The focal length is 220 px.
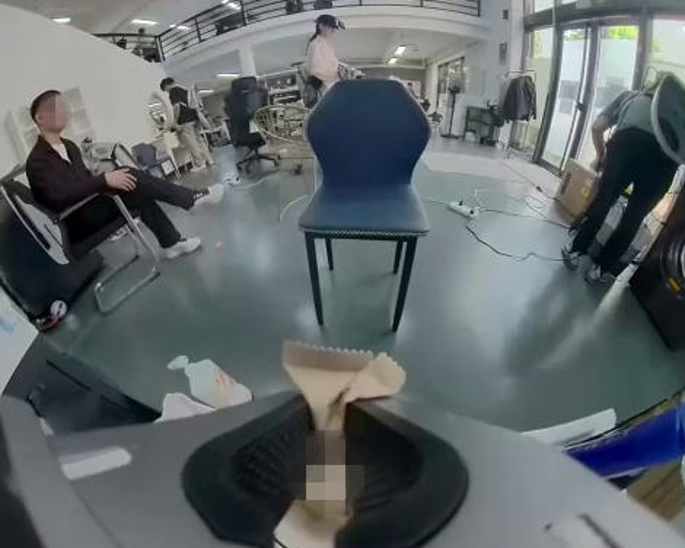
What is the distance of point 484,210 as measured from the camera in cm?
158.7

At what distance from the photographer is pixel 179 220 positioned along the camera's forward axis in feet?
5.665

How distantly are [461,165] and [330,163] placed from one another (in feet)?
8.366

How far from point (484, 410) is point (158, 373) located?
4.077 feet

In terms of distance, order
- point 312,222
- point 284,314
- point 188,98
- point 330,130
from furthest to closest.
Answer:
point 188,98 → point 284,314 → point 330,130 → point 312,222

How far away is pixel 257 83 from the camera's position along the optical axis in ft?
6.430

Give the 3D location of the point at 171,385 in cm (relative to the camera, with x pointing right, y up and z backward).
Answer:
(-66.2, -43.2, -65.6)

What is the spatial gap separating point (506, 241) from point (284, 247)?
4.761 feet

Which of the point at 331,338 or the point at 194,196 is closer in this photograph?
the point at 331,338

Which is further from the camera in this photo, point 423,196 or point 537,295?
point 423,196

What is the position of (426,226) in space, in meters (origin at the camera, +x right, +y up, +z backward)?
(0.244, 0.138, -0.613)

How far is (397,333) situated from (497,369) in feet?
1.377

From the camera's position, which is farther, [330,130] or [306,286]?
[306,286]

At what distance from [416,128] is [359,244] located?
70.2cm

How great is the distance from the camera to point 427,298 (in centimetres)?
96.5

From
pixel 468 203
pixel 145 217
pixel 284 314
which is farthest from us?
pixel 468 203

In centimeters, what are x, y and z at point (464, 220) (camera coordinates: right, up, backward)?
(88.0, 38.6, -146.1)

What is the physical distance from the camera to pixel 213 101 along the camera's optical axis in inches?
179.31

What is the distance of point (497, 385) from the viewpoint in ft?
2.135

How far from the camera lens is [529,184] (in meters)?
2.147

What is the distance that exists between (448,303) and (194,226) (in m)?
1.914

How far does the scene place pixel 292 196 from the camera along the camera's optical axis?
1871 mm

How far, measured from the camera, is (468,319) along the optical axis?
86.8cm
